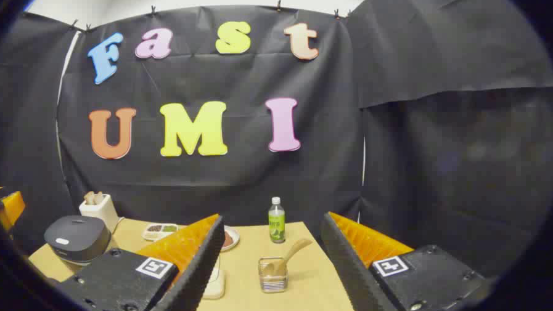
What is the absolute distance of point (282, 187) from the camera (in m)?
0.998

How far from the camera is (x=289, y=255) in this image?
439mm

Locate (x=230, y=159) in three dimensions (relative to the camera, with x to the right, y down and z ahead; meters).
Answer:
(-0.221, 0.026, 0.945)

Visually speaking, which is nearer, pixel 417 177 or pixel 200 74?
pixel 417 177

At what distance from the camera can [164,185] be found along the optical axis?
34.27 inches

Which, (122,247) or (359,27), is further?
(359,27)

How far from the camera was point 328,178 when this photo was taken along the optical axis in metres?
1.000

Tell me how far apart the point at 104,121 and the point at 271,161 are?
36.65 inches

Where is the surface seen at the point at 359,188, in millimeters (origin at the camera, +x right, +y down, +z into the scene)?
(458, 214, 1009)

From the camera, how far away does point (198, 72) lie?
84.3cm

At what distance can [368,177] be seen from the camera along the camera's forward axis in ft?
3.156

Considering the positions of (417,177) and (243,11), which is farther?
(243,11)

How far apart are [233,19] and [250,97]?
0.535 metres

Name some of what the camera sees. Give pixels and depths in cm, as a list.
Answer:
- green bottle (277, 220): 67.6 cm
- chopstick holder (274, 275): 40.5 cm
- wooden spoon (294, 251): 43.7 cm

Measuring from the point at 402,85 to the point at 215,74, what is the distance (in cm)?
87.0

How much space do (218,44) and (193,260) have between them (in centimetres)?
105.2

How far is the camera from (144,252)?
0.259ft

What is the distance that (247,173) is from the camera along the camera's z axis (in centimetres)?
95.8
